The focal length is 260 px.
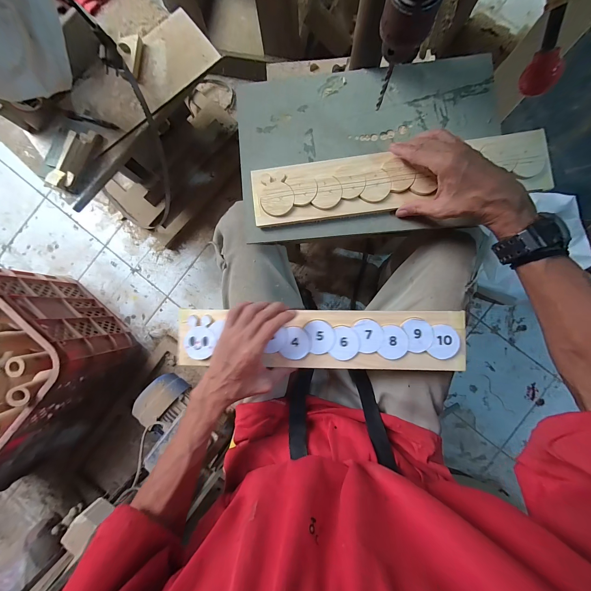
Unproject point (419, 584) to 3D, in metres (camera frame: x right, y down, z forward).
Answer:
(0.087, 0.204, 0.183)

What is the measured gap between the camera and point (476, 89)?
0.366 metres

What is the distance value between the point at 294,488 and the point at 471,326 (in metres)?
0.837

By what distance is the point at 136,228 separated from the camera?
36.40 inches

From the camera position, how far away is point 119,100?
571mm

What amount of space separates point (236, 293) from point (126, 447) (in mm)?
907

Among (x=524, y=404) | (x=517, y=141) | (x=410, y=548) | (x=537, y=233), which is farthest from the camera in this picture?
(x=524, y=404)

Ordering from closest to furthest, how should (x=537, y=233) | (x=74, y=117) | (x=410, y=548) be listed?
(x=410, y=548)
(x=537, y=233)
(x=74, y=117)

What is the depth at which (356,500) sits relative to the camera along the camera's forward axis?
24.4 cm

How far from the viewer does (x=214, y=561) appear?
0.719 feet

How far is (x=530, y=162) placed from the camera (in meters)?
0.342

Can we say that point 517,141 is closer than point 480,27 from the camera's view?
Yes

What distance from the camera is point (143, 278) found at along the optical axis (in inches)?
36.46

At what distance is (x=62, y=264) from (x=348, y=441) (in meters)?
1.141

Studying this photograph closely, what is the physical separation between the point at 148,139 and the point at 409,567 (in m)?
0.887

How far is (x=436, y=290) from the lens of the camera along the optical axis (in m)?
0.387

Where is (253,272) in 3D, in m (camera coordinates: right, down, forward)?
(-0.065, -0.034, 0.396)

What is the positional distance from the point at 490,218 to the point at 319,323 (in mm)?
236

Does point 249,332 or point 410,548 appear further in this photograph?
point 249,332

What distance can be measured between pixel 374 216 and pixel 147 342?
33.80 inches

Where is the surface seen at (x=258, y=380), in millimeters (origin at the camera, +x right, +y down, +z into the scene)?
(-47, 108, 330)

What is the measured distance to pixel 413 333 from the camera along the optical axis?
35.2 cm

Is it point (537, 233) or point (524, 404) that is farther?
point (524, 404)
